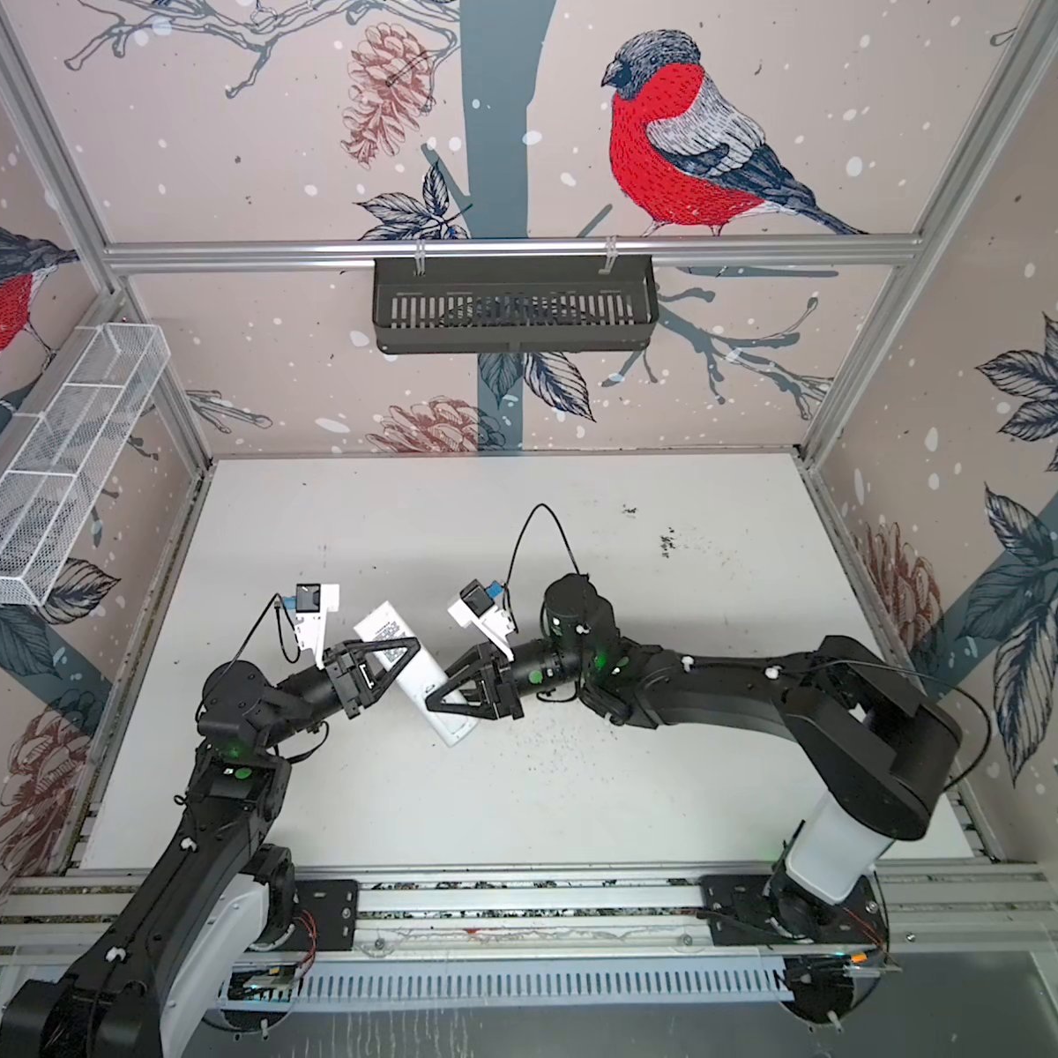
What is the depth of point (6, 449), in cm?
75.3
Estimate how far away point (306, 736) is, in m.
0.684
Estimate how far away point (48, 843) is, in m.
0.849
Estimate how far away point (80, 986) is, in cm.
42.9
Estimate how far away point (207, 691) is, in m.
0.599
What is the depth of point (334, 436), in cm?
126.9
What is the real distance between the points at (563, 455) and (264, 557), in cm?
60.6
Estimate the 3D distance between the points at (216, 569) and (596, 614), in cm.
71.2
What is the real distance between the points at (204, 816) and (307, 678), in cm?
15.8
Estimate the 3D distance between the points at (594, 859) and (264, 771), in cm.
42.4
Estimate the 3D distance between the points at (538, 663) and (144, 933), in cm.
42.0
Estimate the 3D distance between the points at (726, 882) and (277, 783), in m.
0.540
